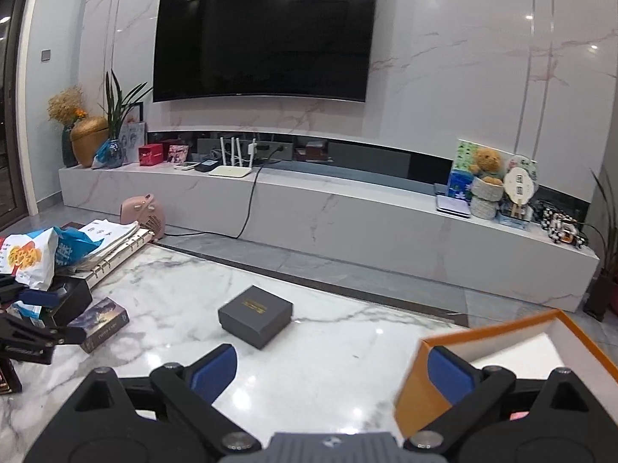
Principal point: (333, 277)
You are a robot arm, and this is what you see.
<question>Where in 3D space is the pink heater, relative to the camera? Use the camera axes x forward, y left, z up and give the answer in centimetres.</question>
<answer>(130.6, 90.0, 29.0)</answer>
